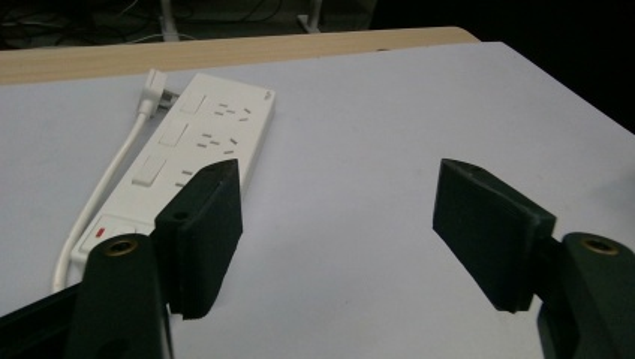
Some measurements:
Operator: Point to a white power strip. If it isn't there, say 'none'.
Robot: (186, 159)
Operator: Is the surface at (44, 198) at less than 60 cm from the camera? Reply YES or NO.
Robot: YES
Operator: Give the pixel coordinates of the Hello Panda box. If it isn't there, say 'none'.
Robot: none
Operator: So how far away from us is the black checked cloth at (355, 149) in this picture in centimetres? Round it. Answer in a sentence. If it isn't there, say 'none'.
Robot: none
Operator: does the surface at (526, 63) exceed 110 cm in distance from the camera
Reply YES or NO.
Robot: NO
